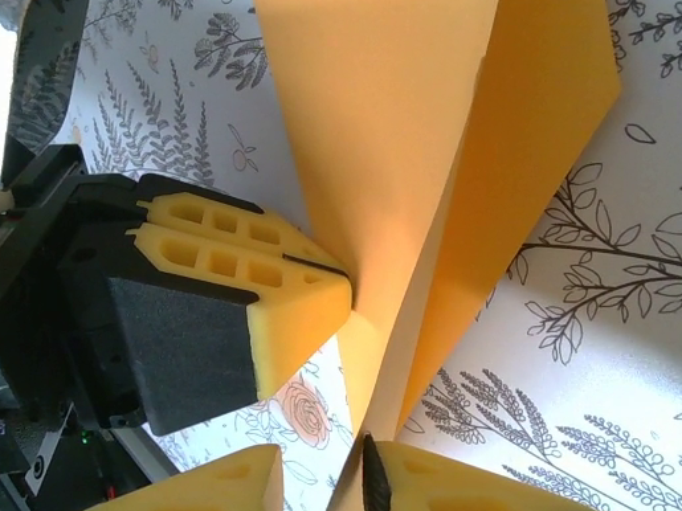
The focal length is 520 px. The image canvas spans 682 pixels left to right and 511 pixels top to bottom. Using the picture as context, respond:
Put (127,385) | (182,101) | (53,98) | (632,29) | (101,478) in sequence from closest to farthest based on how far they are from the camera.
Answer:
(632,29)
(53,98)
(127,385)
(182,101)
(101,478)

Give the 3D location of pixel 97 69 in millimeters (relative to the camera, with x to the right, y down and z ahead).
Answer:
(-129, -98, 269)

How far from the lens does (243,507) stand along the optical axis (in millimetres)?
66

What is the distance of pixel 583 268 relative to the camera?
10.9 centimetres

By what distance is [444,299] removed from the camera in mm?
130

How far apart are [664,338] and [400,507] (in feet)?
0.22

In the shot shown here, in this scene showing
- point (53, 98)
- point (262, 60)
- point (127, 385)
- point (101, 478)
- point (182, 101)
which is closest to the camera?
point (53, 98)

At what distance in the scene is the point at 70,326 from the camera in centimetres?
13.0

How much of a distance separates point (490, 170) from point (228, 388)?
0.09m

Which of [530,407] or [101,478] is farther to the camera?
[101,478]

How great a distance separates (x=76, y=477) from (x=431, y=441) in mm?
359

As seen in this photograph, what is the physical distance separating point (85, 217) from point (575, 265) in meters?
0.12

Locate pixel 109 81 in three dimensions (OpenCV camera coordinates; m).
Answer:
(-0.119, -0.089, 0.261)

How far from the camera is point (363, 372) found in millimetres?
165

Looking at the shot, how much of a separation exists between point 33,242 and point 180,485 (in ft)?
0.26

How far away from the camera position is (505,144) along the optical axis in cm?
11.0

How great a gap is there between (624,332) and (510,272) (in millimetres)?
27

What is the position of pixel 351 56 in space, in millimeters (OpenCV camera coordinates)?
(3, -54, 140)

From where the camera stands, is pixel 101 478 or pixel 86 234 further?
pixel 101 478

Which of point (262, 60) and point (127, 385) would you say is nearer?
point (127, 385)

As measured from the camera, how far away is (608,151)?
0.330 feet

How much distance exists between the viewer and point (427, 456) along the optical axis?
0.08m

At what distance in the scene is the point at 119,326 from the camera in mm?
126
